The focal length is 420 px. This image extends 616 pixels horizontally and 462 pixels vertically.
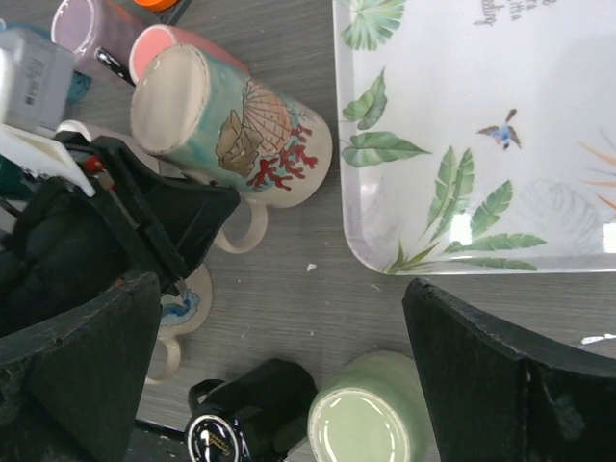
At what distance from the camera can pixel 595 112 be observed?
1.013 ft

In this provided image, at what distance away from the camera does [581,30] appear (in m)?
0.314

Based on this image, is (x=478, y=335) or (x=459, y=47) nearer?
(x=478, y=335)

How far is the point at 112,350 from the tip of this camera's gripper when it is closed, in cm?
6.1

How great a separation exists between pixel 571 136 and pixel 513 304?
132 mm

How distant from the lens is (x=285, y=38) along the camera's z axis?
1.394 ft

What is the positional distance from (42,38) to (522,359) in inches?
8.54

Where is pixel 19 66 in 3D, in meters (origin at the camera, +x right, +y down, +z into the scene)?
(-0.123, -0.070, 0.171)

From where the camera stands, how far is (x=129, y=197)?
0.225 m

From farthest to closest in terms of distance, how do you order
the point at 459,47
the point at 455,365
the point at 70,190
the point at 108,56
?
1. the point at 108,56
2. the point at 459,47
3. the point at 70,190
4. the point at 455,365

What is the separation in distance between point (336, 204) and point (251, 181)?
0.381ft

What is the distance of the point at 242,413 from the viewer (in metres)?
0.304

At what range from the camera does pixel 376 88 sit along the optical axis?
37.7cm

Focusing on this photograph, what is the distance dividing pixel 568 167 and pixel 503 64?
0.312ft

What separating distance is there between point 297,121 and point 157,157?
0.106 metres

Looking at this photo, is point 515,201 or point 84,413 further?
point 515,201

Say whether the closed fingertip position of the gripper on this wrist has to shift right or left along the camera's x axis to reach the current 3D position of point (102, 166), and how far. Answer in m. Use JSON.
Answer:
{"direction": "left", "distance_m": 0.095}

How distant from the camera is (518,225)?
0.326 m

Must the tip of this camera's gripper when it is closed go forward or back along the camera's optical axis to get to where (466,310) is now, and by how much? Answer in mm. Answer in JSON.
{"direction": "back", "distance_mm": 40}

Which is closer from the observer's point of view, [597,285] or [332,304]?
[597,285]

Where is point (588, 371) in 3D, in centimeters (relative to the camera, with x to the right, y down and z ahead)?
(4.4, 2.2, 6.7)

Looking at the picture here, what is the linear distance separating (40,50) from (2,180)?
408 mm

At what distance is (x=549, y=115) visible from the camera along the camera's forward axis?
320mm

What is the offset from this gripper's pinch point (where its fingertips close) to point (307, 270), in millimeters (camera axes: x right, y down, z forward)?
(9, 19, 252)

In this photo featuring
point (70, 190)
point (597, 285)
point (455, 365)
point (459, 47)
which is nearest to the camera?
point (455, 365)

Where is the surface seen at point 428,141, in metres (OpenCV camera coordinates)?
(0.101, -0.075, 0.356)

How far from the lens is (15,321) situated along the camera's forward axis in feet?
0.615
